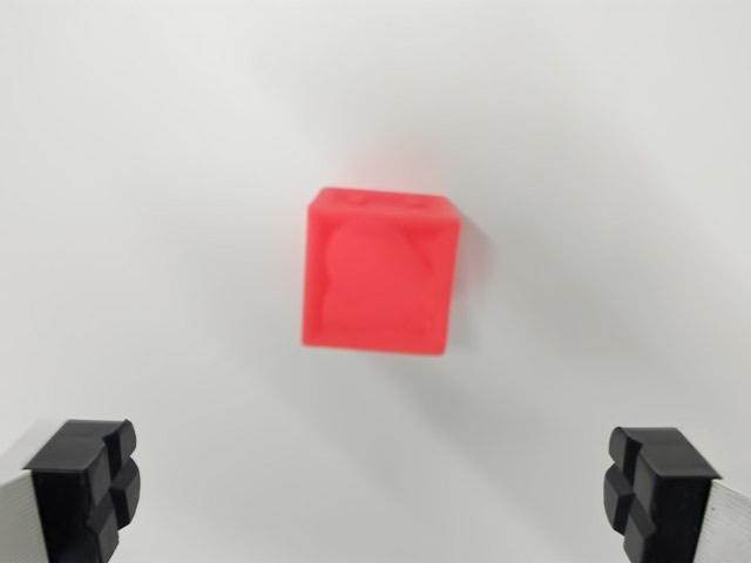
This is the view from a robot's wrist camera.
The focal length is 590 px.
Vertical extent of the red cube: 5.3 centimetres.
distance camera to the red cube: 21.4 centimetres.
